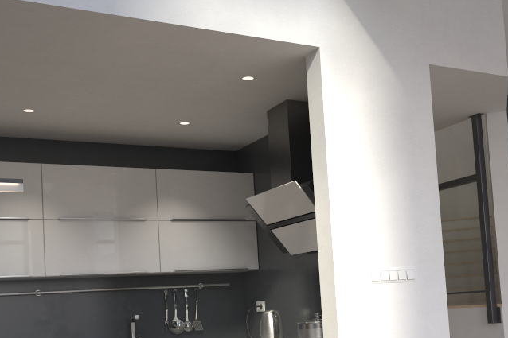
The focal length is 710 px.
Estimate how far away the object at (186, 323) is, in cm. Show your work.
Opposite edges: (175, 288), (175, 334)
Real size: about 36.8 cm
Size in the image = 334 - 288 = 46 px
Distance = focal length * real size / size in the image = 710 * 36.8 / 46 = 568.0 cm
